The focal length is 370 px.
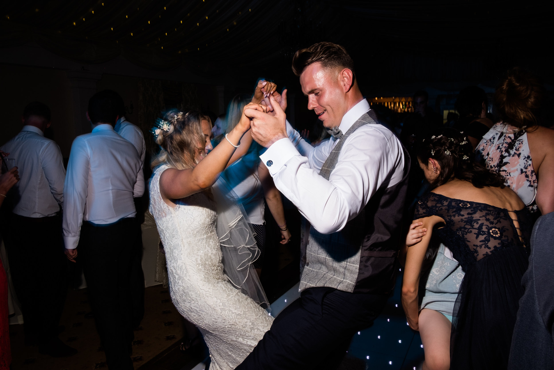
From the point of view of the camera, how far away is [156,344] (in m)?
2.65

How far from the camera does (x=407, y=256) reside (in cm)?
158

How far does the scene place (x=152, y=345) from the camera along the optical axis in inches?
104

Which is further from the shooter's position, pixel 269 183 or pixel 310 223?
pixel 269 183

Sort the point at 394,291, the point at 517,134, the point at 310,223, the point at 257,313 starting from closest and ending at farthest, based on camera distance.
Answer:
the point at 310,223, the point at 257,313, the point at 517,134, the point at 394,291

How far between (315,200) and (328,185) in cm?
6

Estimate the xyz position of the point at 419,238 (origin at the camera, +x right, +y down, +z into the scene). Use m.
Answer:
(0.59, 0.22, 1.56)

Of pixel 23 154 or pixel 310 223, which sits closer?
pixel 310 223

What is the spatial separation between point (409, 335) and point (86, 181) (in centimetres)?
233

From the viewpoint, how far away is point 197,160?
181cm

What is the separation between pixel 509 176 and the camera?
2.10 meters

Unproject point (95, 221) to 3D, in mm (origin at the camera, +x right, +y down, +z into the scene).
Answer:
(-1111, 222, 2299)

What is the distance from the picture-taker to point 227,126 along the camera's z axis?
2553 mm

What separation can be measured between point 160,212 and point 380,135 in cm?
103

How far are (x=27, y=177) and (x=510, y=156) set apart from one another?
123 inches

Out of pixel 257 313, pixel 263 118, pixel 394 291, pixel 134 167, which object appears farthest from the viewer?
pixel 394 291

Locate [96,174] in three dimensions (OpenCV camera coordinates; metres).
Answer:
(-1.11, -0.07, 2.31)

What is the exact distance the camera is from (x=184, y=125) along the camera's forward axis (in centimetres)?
177

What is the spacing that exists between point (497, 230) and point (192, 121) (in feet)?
4.56

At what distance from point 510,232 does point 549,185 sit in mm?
670

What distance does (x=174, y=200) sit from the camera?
5.43ft

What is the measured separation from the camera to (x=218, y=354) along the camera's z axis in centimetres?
171

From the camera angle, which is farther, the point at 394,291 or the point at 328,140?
the point at 394,291
